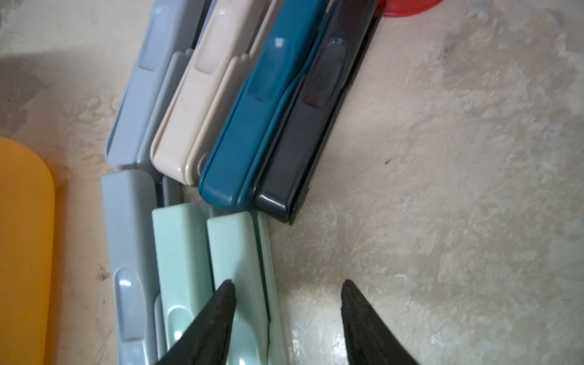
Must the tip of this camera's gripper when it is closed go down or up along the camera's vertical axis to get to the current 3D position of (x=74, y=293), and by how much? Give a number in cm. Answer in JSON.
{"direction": "down", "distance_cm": 2.4}

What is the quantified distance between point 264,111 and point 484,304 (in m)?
0.162

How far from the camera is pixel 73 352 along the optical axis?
14.2 centimetres

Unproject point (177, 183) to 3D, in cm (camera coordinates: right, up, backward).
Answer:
(-7.5, -0.2, -13.8)

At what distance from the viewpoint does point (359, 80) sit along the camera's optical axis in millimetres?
138

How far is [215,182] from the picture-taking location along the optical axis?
0.360 ft

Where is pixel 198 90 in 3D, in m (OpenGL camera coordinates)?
(-0.050, 0.047, -0.114)

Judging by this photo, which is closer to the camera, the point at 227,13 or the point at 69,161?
the point at 227,13

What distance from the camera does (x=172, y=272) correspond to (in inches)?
4.02

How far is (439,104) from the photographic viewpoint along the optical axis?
13.1 cm

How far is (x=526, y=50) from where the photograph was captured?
0.422ft

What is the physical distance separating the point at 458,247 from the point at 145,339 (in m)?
0.181

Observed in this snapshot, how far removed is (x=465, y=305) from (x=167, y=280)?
6.53 inches

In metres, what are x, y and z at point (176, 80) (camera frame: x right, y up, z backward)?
(-0.066, 0.055, -0.120)

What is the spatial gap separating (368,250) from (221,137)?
108 millimetres

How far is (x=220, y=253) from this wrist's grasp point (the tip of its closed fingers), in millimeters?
40

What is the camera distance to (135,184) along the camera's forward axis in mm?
111

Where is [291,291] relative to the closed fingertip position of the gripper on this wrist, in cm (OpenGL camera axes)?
(0.1, -1.5, -3.5)

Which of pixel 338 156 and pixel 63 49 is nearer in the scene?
pixel 338 156

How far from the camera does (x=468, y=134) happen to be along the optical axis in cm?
12.8

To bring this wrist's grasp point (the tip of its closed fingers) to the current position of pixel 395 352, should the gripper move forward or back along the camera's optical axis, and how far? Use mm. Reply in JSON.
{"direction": "back", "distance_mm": 36}

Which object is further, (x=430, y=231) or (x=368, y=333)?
(x=430, y=231)

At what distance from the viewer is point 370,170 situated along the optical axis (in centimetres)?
13.2

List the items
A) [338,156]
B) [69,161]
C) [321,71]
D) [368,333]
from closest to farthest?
[368,333], [321,71], [338,156], [69,161]

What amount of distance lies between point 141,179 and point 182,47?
7.8cm

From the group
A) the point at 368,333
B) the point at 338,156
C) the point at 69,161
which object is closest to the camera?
the point at 368,333

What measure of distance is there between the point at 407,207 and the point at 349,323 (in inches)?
2.96
